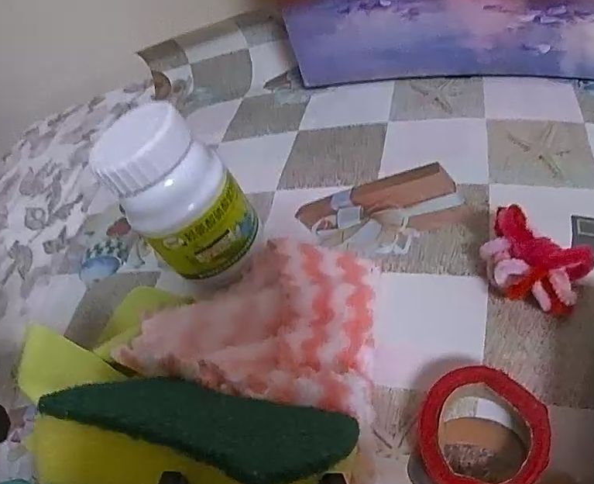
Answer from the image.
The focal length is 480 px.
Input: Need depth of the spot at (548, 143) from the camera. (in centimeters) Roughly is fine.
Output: 26
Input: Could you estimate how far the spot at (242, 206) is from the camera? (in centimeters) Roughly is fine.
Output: 26
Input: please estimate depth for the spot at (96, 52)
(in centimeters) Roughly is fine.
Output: 53
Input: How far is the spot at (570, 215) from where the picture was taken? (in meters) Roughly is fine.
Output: 0.22
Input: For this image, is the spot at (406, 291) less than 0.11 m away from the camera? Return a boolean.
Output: false
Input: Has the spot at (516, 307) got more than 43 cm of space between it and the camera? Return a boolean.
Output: false
